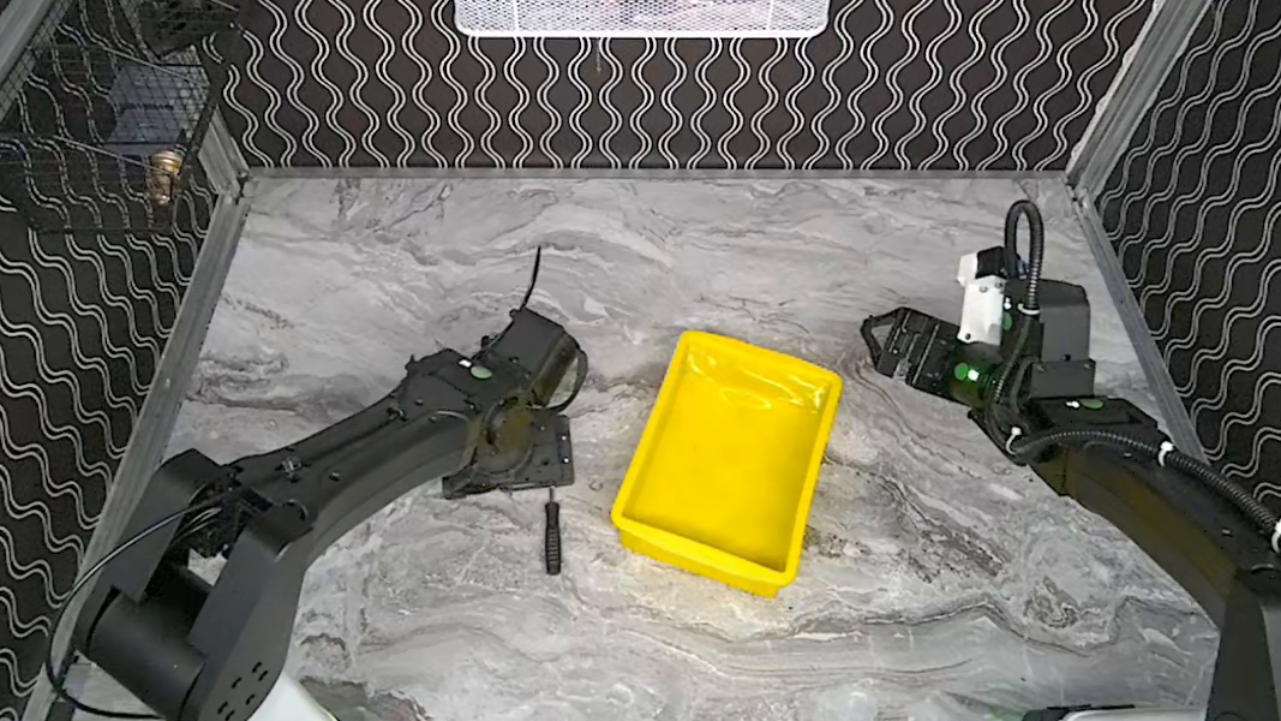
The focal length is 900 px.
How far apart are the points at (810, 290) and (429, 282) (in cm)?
47.5
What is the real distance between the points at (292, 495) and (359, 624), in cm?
43.5
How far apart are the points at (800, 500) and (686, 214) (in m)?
0.450
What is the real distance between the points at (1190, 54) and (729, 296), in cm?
60.8
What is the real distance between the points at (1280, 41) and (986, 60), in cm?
30.7
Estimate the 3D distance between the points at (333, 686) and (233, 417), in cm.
32.6
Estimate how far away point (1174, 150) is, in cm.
107.4
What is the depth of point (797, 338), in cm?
106.5
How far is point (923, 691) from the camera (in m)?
0.822
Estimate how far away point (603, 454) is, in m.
0.975
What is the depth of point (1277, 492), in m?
0.905
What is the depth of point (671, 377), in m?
0.947
